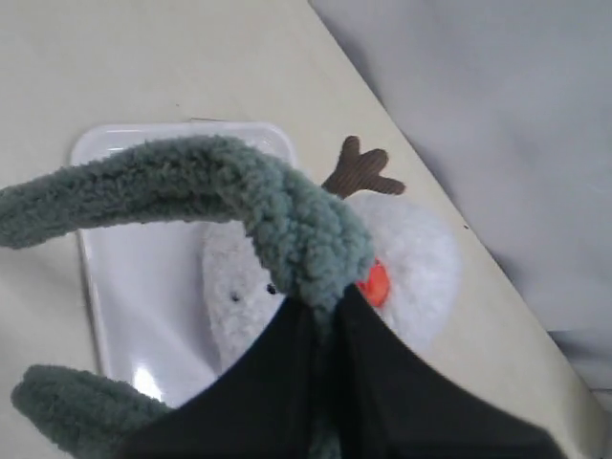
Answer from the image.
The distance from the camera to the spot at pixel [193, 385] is 37.6 cm.
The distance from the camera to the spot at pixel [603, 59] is 41.6 cm.
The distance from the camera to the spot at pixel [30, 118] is 34.3 cm.
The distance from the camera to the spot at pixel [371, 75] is 56.0 cm.
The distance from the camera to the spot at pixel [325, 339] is 10.3 cm.
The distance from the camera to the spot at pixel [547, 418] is 66.4 cm.
